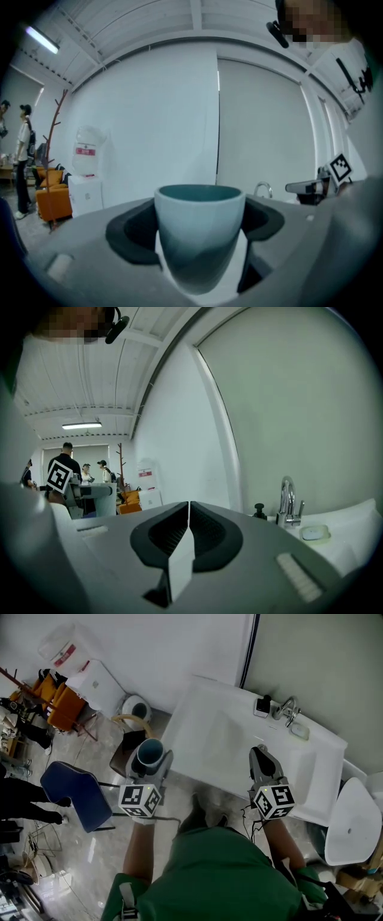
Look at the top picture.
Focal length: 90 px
Pixel column 211, row 149 has a depth from the camera of 64.4cm.
The distance between the lens and pixel column 168, row 112 is 70.7cm.
The depth of pixel column 171, row 168 is 64.4cm.
